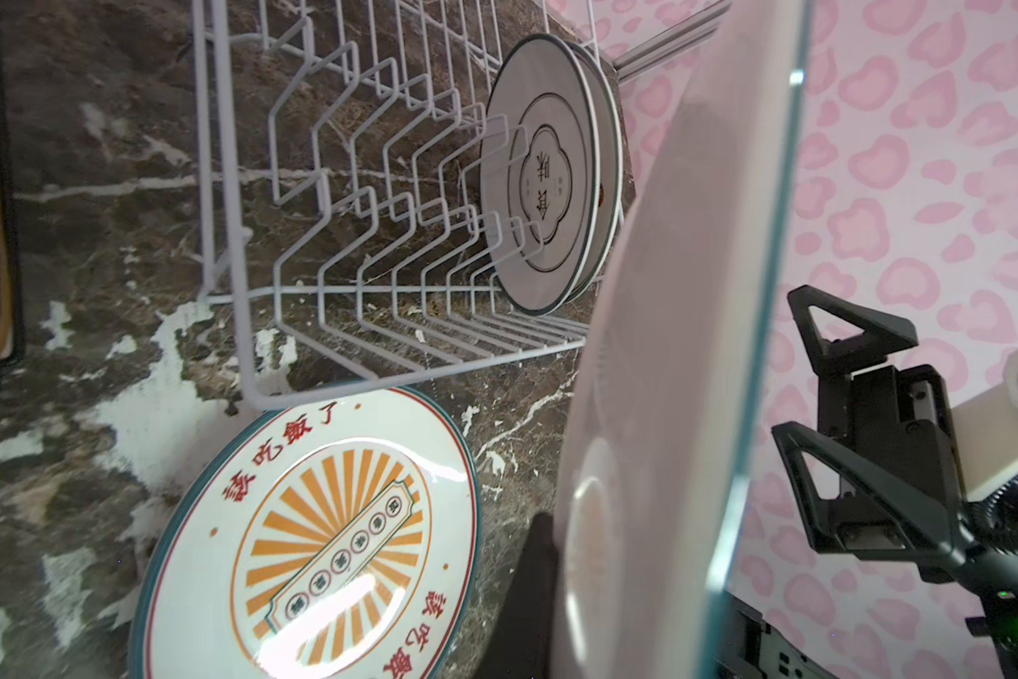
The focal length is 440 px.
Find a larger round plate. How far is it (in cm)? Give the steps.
Location: (311, 571)
Opposite edges: (163, 534), (477, 534)
Size in the image = 477 − 163 = 314 px
True size ≈ 19.1 cm
Distance from the camera = focal length × true size / size in the image = 440 × 19.1 / 314 = 26.8 cm
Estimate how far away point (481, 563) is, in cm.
36.6
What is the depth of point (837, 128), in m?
0.667
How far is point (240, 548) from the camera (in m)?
0.230
